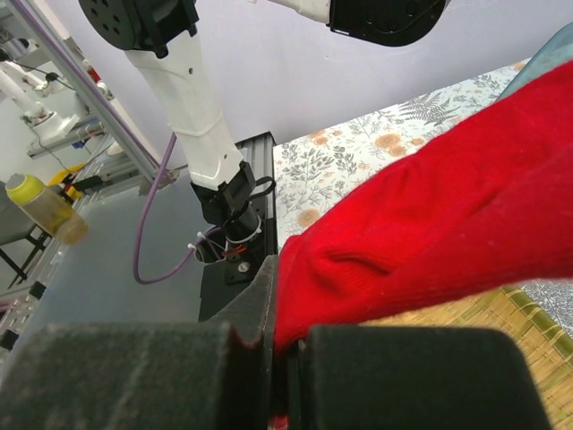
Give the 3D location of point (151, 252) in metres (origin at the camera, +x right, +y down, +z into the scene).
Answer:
(-0.258, 0.063, 0.670)

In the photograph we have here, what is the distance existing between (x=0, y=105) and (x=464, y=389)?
290.6 centimetres

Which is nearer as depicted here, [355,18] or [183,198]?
[355,18]

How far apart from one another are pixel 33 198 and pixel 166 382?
0.853 metres

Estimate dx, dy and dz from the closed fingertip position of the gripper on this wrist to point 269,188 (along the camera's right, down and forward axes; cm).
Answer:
(-3.0, -7.5, 50.1)

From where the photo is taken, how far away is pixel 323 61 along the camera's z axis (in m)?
0.708

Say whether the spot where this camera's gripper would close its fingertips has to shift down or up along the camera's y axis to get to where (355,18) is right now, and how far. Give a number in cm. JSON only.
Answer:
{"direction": "up", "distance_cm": 14.1}

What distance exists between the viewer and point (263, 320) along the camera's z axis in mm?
81

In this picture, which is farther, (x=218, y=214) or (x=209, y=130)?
(x=218, y=214)

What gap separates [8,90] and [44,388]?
1.460 metres

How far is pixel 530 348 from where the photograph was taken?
320 mm

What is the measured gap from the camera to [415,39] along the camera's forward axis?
0.206 metres

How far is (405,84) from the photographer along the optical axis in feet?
2.433

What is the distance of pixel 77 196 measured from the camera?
3.282 ft

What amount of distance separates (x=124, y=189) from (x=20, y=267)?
174.7 centimetres

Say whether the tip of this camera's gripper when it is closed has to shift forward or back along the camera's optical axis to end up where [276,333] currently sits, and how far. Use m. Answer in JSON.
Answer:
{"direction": "back", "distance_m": 0.076}

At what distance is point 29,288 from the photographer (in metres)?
0.698

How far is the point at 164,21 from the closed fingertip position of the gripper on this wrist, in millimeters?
284

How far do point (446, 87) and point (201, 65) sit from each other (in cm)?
58.2

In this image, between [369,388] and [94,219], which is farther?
[94,219]

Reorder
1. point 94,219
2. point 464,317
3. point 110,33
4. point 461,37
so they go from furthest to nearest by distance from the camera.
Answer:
point 94,219, point 461,37, point 464,317, point 110,33

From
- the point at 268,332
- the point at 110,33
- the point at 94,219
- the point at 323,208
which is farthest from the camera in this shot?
the point at 94,219

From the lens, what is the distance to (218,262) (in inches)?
22.89

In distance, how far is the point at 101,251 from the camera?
737 mm

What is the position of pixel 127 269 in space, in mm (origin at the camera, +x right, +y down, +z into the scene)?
(-301, 95, 662)

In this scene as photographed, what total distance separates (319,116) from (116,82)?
0.433m

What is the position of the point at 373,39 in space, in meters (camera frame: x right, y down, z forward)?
(0.054, -0.111, 0.216)
